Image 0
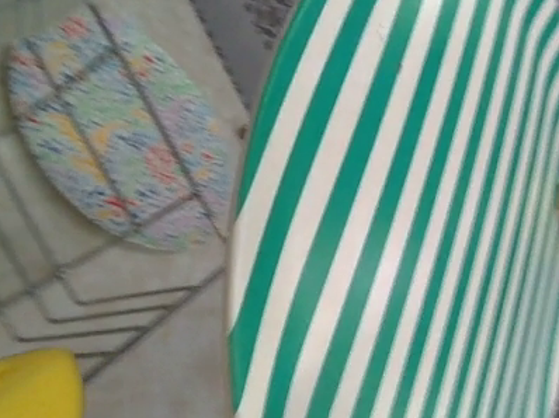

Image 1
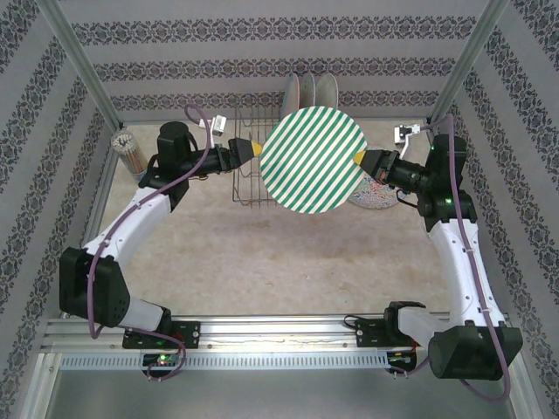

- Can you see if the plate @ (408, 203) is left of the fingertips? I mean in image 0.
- no
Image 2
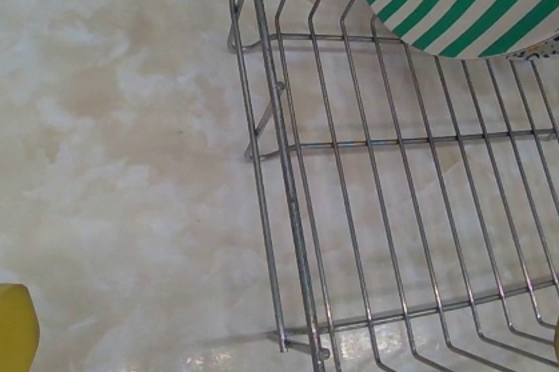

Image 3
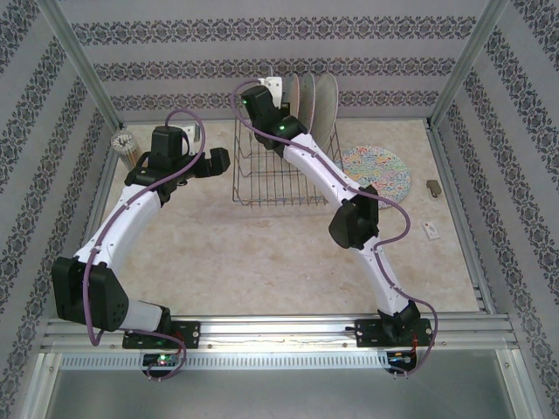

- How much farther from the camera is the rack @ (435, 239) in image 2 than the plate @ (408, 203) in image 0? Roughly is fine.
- 20 cm
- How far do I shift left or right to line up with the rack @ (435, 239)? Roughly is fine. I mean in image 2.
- 10 cm to the right
